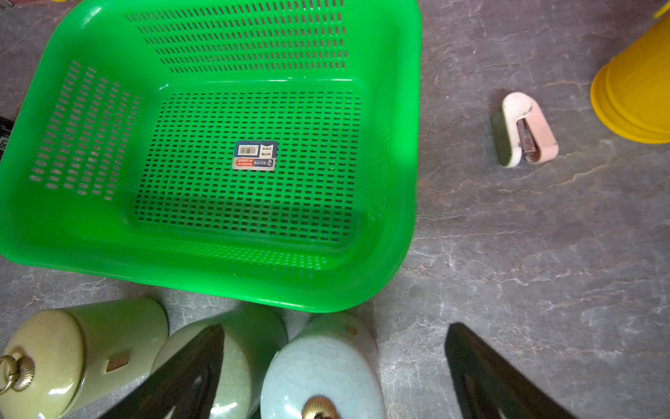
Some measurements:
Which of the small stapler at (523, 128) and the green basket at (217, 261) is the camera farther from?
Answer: the small stapler
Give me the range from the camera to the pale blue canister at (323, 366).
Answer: Depth: 15 cm.
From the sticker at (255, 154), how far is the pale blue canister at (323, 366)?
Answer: Around 22 cm, point to point.
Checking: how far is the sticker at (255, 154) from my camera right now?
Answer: Close to 29 cm.
